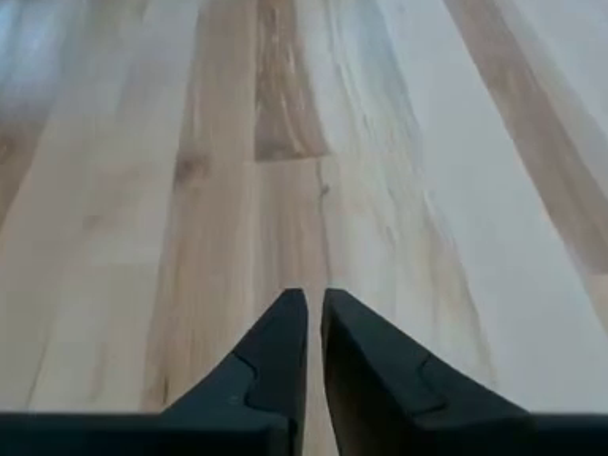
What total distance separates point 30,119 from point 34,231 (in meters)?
0.10

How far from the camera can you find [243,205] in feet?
0.84

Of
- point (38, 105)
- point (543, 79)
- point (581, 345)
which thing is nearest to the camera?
point (581, 345)

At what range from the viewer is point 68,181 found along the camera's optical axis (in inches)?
10.86

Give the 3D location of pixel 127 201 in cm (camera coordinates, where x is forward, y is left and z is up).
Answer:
(26.2, 9.4, 1.4)

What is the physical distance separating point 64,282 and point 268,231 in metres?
0.10

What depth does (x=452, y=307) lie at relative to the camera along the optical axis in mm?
211

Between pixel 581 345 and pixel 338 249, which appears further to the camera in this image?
pixel 338 249

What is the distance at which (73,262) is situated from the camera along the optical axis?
0.782ft

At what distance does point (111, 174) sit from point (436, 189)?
173 millimetres

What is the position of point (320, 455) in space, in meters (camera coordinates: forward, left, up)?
(0.177, -0.005, -0.078)

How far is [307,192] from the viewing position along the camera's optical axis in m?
0.26

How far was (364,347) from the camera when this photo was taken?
3.01 inches

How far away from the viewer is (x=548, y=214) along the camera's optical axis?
239 millimetres

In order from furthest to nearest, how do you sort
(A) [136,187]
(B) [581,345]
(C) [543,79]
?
(C) [543,79]
(A) [136,187]
(B) [581,345]

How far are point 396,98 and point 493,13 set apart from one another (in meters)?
0.11

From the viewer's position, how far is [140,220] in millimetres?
253

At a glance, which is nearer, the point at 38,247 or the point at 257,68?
the point at 38,247

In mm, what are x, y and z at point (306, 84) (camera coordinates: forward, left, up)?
(317, -1, 89)

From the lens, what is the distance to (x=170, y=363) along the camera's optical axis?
20.2cm

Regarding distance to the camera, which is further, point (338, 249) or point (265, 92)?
point (265, 92)

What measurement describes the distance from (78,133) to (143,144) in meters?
0.05

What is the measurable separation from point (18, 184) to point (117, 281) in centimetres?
10.3
